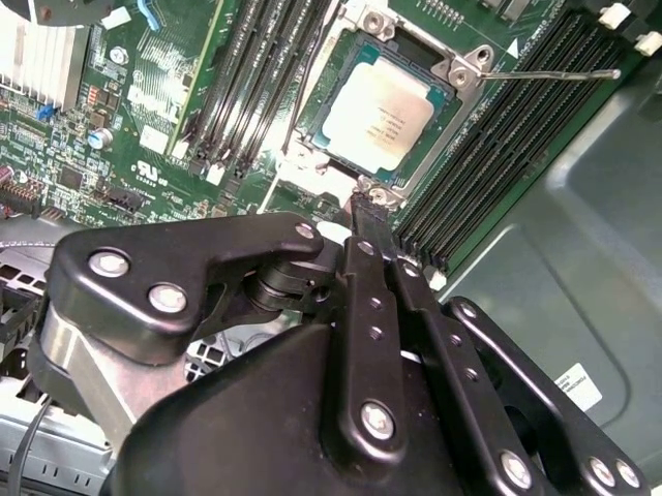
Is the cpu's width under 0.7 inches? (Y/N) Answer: N.
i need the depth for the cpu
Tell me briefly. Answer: Roughly 7.6 inches from the viewpoint.
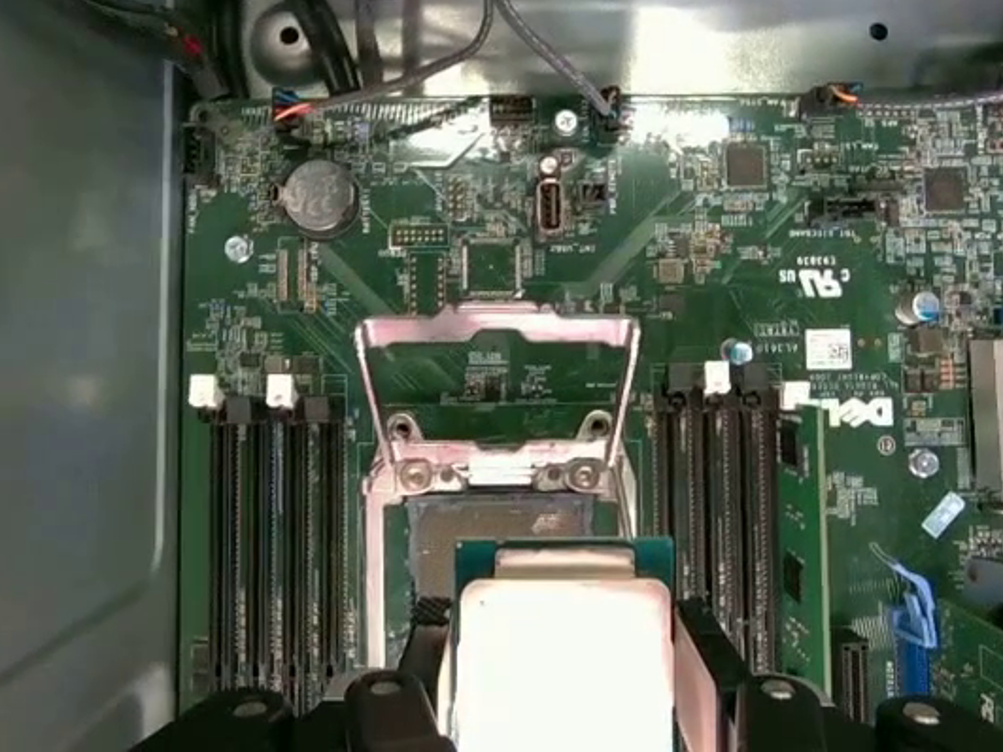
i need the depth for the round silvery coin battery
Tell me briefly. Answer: Roughly 8.2 inches from the viewpoint.
